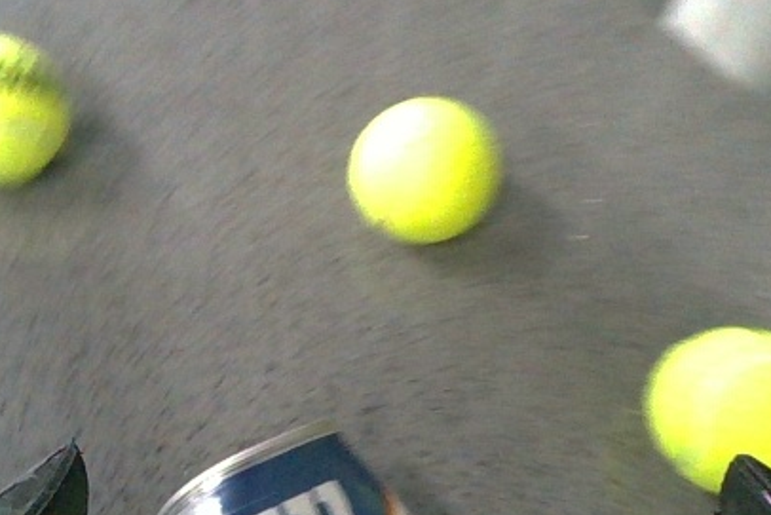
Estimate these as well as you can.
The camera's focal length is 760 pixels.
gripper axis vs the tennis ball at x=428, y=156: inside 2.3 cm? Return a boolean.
False
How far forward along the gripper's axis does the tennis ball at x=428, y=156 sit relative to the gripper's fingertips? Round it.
About 24 cm along the axis.
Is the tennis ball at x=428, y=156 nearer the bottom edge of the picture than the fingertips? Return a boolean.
False.
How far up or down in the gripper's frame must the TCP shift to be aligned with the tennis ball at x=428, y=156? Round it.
The gripper should go 4 cm down.
